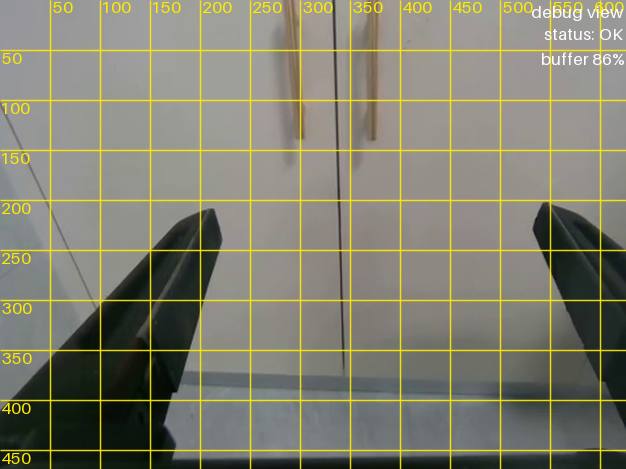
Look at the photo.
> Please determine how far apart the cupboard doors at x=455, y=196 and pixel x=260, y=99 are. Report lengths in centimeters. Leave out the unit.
26.5
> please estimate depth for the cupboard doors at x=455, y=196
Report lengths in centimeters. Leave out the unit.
52.9
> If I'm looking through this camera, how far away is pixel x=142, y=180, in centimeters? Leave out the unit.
56.8
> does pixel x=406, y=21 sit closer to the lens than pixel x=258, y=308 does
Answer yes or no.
Yes
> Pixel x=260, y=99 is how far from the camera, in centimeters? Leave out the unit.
49.1
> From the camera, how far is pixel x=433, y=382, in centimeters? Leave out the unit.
79.4
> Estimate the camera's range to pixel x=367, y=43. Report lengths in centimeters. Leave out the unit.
44.3
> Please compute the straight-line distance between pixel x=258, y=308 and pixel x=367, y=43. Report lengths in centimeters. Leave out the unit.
41.6
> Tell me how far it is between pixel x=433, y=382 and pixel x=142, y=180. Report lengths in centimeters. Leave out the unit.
61.5
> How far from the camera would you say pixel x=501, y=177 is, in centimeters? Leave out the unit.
50.8
